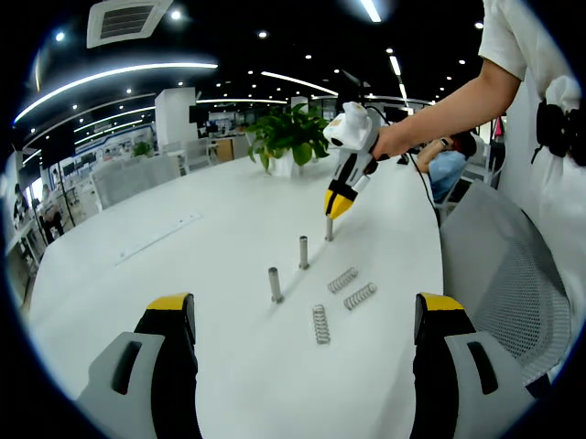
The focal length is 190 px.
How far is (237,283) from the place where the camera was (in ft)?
0.920

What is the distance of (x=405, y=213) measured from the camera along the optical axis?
47.9 cm

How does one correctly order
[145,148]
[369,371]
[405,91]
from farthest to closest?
[405,91], [145,148], [369,371]

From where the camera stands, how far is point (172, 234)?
0.406 m

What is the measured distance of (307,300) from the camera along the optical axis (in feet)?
0.822

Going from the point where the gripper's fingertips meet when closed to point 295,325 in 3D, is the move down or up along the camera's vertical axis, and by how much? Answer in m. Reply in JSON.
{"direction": "down", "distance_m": 0.081}

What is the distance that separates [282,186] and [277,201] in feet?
0.471

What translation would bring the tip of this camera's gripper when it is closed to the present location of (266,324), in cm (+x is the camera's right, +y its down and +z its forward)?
(-4.6, 8.2, 9.9)

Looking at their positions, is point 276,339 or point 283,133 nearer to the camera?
point 276,339

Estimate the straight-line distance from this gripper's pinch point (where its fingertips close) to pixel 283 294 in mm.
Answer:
159

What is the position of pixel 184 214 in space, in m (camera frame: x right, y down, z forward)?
(-0.347, 0.002, 0.505)

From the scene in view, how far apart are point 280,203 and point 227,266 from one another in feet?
0.917

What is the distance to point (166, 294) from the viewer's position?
0.239 m

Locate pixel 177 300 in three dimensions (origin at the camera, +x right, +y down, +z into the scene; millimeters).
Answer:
(-67, 47, 82)

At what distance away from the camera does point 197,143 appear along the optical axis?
8.791 ft

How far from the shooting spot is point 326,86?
5.074 m

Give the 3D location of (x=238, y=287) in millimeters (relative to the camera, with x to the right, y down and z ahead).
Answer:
(-95, 113, 271)

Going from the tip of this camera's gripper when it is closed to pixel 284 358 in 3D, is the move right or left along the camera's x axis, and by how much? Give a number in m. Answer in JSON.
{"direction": "left", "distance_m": 0.022}

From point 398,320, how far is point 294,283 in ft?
0.533

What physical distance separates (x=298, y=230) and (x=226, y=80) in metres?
6.062

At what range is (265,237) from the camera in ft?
1.304

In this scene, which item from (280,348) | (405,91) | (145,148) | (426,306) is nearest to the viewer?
(426,306)

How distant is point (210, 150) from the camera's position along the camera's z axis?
314.4 cm

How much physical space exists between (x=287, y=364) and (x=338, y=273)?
16.9 centimetres

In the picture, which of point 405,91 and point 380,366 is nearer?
point 380,366

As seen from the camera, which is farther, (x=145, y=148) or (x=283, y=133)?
(x=145, y=148)

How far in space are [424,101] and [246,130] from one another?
259.68 inches
